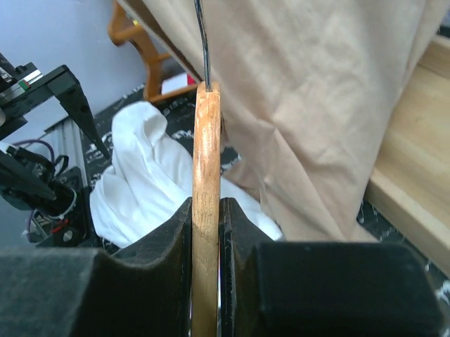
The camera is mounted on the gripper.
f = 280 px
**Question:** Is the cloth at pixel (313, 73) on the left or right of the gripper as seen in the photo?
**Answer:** Right.

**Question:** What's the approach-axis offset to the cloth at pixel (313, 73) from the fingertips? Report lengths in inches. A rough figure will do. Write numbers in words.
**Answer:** Six inches.

